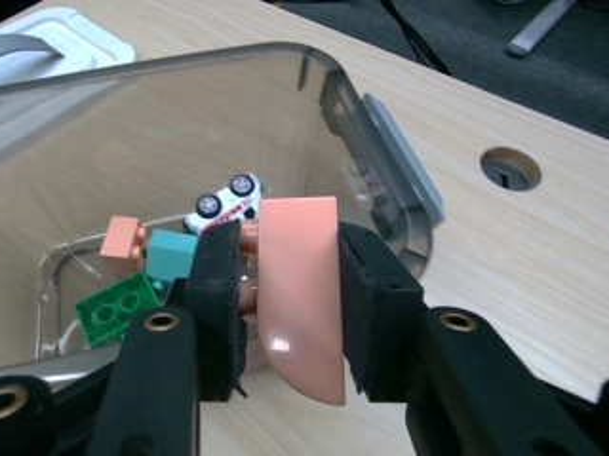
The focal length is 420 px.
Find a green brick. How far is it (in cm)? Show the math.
Location: (118, 310)
Edge pixels: (82, 329), (155, 293)
Apparent size = √((155 - 82)² + (329 - 293)²) = 81 px
Actual size ≈ 4.9 cm
Depth = focal length · actual size / apparent size = 420 · 4.9 / 81 = 25.4 cm
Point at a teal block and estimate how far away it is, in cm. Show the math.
Location: (174, 257)
Edge pixels: (165, 282), (175, 232)
Apparent size = √((175 - 165)² + (282 - 232)²) = 51 px
Actual size ≈ 3.4 cm
Depth = focal length · actual size / apparent size = 420 · 3.4 / 51 = 28.0 cm
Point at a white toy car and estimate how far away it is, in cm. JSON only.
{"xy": [229, 202], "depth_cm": 28.0}
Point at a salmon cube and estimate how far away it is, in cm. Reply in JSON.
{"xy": [124, 236], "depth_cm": 27.8}
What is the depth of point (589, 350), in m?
0.267
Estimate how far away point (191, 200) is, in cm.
33.5
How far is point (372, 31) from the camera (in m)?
1.509
